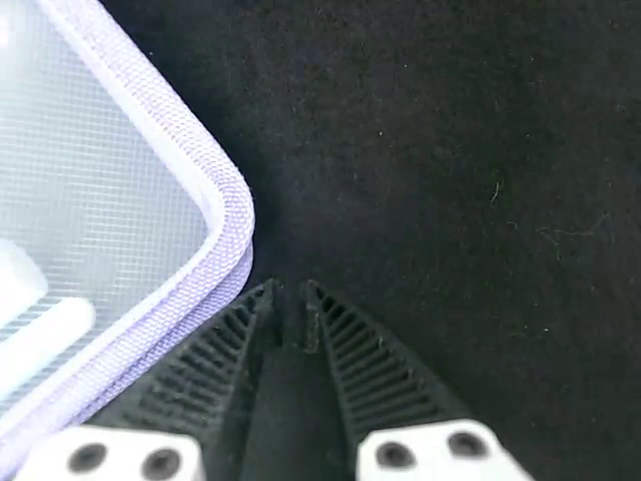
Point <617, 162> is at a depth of 8 in.
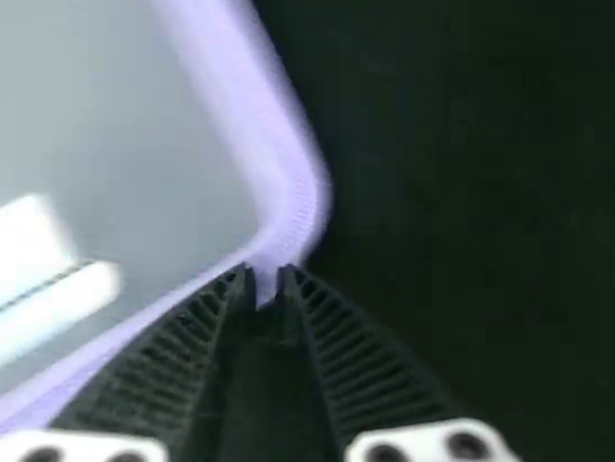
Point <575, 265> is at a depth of 8 in.
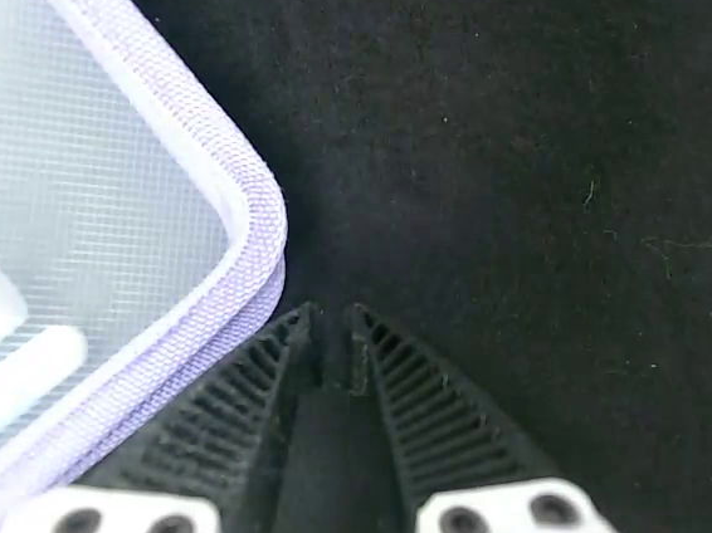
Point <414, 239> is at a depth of 7 in.
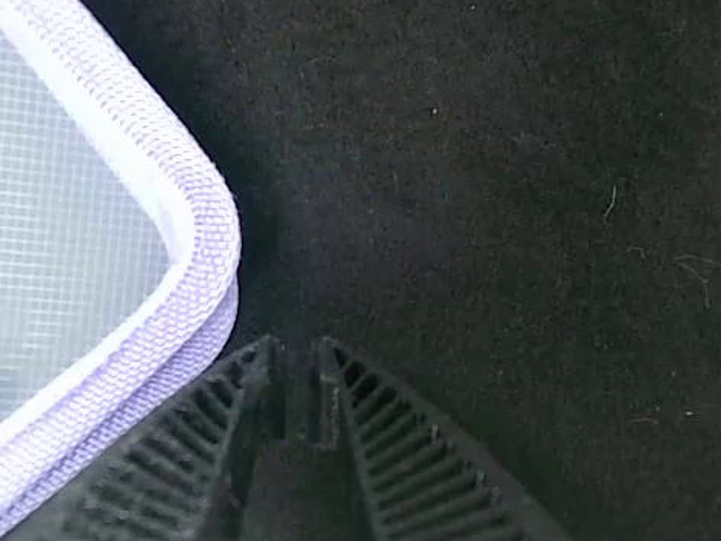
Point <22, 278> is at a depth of 7 in.
